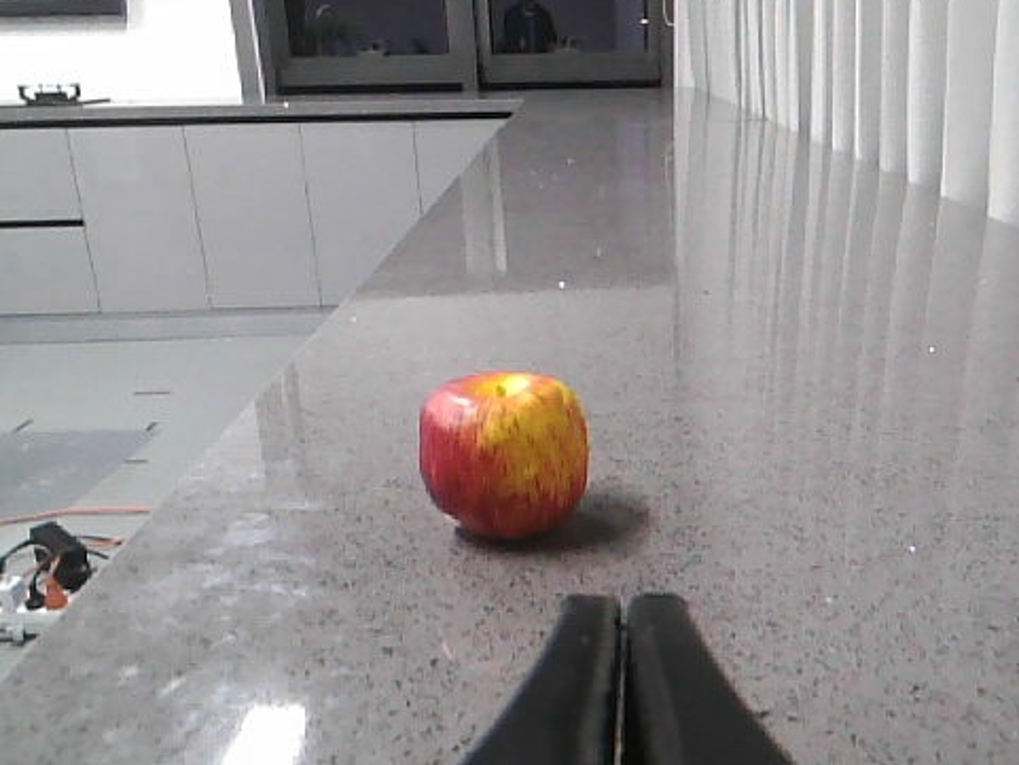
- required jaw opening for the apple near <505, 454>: 7 centimeters
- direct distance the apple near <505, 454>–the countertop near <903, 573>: 16 centimeters
